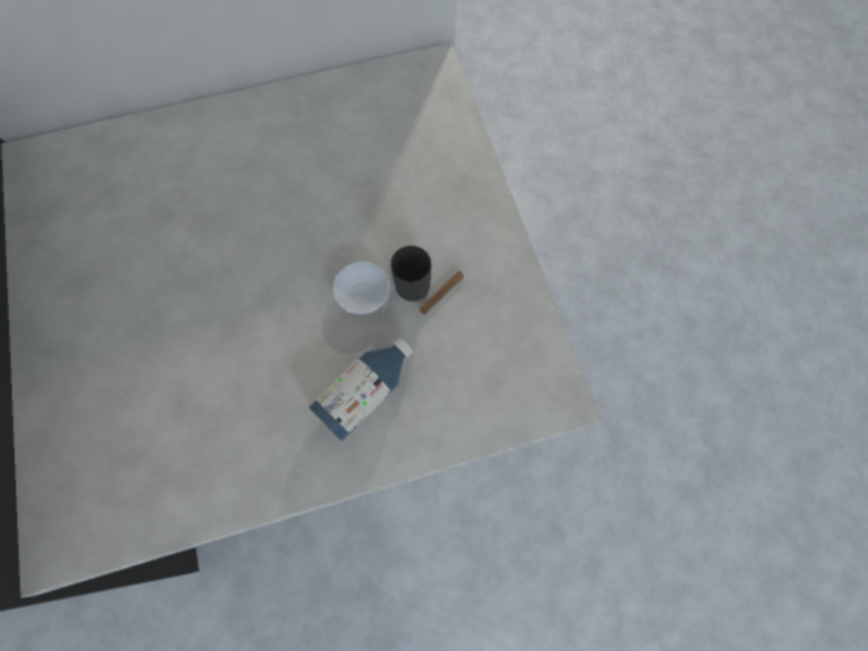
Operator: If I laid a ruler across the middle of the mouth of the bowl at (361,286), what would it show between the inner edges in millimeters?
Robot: 84mm
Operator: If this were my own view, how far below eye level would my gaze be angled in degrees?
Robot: 70 deg
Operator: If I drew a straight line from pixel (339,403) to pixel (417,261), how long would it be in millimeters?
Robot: 259mm
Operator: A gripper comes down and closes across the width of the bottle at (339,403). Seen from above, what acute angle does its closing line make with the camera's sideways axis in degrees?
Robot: 43 deg
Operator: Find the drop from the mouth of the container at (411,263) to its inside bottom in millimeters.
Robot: 78mm
